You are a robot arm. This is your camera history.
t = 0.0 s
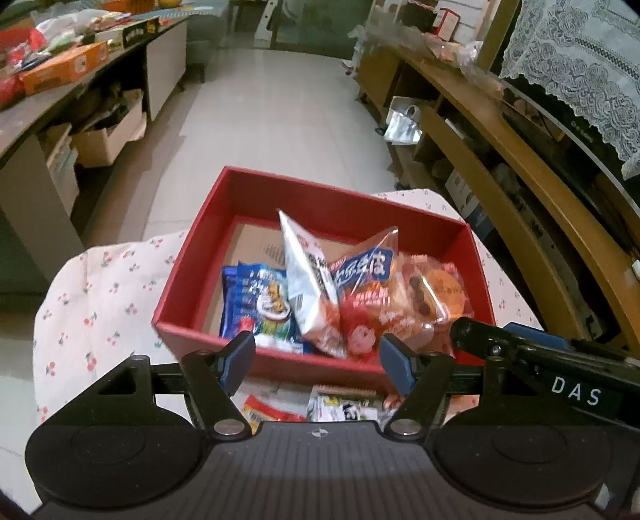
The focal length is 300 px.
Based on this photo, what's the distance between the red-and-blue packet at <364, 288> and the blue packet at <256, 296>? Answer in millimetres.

93 millimetres

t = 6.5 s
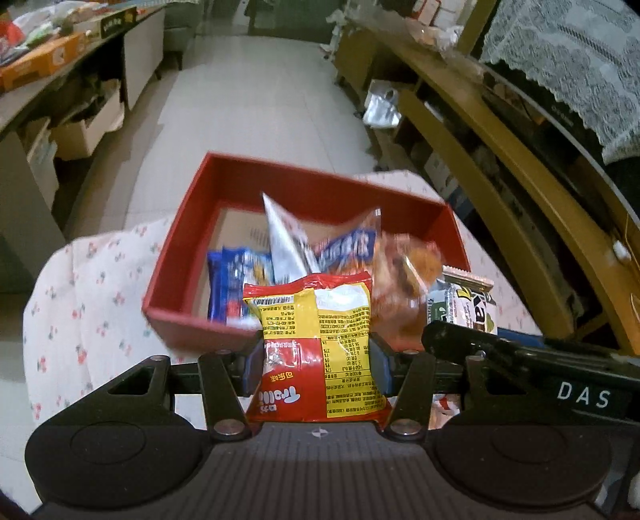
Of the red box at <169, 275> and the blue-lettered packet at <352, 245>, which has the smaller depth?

the red box

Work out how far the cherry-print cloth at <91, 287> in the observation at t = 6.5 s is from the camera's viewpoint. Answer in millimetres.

232 millimetres

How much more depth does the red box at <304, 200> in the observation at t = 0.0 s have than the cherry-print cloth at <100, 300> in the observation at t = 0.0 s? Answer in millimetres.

75 millimetres

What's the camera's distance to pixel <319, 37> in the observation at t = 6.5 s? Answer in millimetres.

1865 millimetres

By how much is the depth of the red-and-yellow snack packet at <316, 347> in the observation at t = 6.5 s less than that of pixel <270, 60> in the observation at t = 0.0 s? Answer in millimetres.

1476 millimetres

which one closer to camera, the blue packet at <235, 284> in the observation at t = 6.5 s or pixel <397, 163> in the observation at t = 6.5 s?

the blue packet at <235, 284> in the observation at t = 6.5 s

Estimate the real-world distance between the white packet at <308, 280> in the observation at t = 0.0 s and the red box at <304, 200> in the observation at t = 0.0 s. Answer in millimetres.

106 millimetres

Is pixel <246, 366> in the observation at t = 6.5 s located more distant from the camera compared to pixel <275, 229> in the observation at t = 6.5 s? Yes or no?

no

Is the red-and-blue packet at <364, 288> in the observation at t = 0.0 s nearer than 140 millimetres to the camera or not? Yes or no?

no

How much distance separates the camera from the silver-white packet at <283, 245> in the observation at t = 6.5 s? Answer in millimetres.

259 millimetres

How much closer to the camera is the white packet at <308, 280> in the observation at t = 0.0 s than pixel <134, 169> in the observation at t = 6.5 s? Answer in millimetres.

453 millimetres

